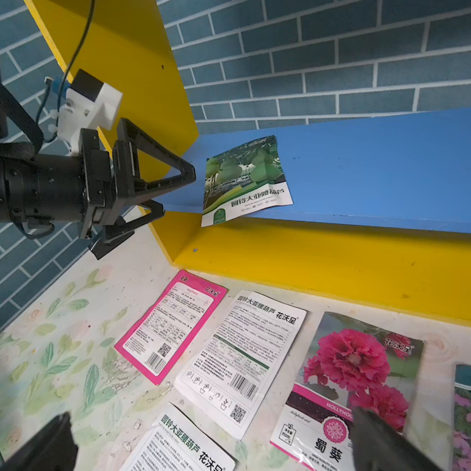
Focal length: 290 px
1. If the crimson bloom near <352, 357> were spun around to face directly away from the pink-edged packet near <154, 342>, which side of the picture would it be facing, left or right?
right
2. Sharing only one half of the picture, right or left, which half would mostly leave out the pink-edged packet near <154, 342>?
right
